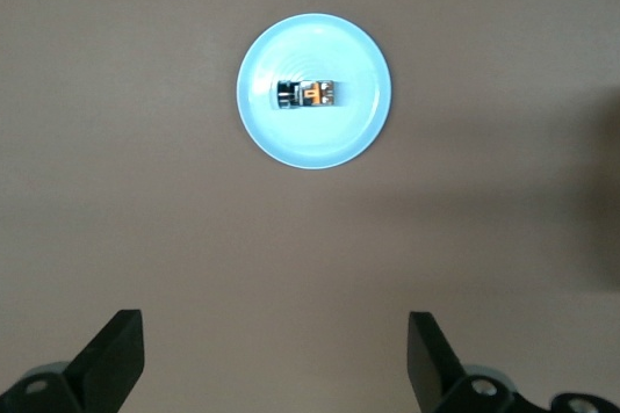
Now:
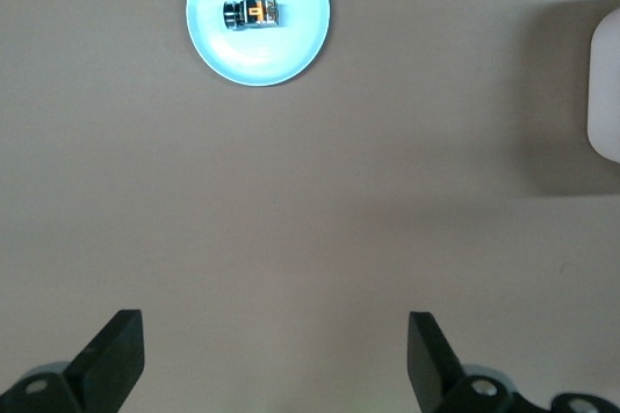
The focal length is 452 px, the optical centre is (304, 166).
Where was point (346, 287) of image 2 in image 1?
[398, 376]
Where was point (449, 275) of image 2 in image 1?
[510, 369]
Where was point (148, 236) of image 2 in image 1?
[190, 315]
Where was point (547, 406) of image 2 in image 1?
on the gripper
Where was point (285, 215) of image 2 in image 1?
[335, 300]
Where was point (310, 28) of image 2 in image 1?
[368, 109]
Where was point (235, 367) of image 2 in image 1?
out of view
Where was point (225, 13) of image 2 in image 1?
[279, 93]
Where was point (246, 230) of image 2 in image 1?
[293, 313]
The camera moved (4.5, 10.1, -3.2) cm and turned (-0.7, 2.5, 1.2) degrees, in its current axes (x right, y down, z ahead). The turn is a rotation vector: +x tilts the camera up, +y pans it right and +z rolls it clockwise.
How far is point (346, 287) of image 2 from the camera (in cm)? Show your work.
Same point in image 1: (398, 376)
Lens distortion: small
Corrected for the turn = (398, 376) rotated by (0.7, -2.5, -1.2) degrees = (381, 366)
Shift in y = 366 - 287 = 79 px
Pixels from centre = 366 - 166 = 200 px
Depth = (focal length * move down - pixels from centre * move ahead) / shift = (452 * 10.1 - 200 * (-3.2)) / 79 = (4565.2 - (-640)) / 79 = 5205.2 / 79 = 65.9 cm
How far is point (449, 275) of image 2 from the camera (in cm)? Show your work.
Same point in image 1: (510, 369)
Lens distortion: small
Corrected for the turn = (510, 369) rotated by (0.7, -2.5, -1.2) degrees = (490, 355)
Shift in y = 355 - 275 = 80 px
Pixels from centre = 355 - 166 = 189 px
Depth = (focal length * move down - pixels from centre * move ahead) / shift = (452 * 10.1 - 189 * (-3.2)) / 80 = (4565.2 - (-604.8)) / 80 = 5170 / 80 = 64.6 cm
